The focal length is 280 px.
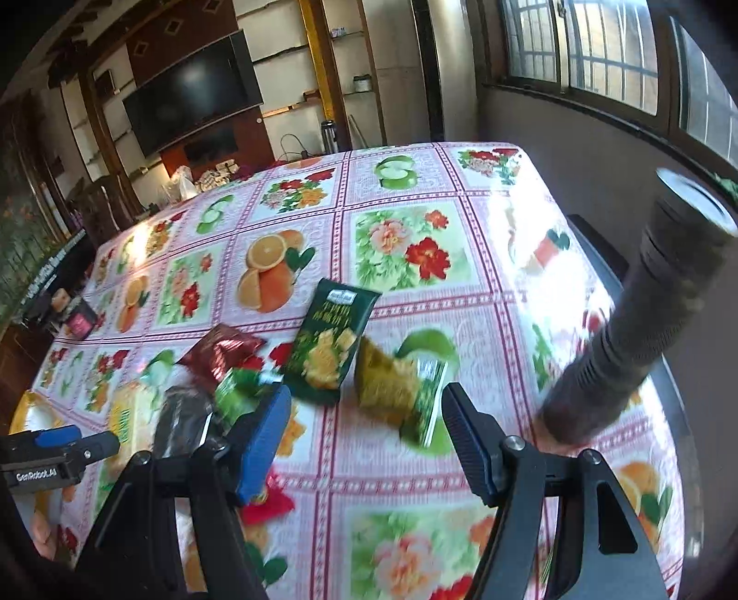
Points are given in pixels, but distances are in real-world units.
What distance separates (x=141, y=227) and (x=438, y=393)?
1.854ft

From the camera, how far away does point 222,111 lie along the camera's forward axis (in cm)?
155.9

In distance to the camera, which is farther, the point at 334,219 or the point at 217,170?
the point at 217,170

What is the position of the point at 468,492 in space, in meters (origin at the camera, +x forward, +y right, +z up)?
(0.125, 0.056, -0.099)

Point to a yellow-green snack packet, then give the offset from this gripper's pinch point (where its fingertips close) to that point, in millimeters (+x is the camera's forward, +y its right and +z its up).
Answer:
[401, 388], offset (22, 19, -5)

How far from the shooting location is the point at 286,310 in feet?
0.746

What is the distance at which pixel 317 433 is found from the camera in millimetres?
166

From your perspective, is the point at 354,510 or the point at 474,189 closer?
the point at 354,510

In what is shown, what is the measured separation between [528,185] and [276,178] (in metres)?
0.324

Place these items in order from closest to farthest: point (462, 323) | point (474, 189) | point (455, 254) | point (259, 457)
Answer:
point (259, 457), point (462, 323), point (455, 254), point (474, 189)

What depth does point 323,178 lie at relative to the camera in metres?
0.324

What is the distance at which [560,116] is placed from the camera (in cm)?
76.9

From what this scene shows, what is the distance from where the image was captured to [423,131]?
5.516ft

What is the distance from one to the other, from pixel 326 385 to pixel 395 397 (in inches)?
2.03

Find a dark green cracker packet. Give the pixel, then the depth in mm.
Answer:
[330,342], 194 mm

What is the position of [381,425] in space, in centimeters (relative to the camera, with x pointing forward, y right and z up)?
(16.3, 1.0, -6.9)

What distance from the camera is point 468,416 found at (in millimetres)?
89

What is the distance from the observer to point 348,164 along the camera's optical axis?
331 millimetres

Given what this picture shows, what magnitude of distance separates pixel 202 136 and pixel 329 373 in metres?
2.539
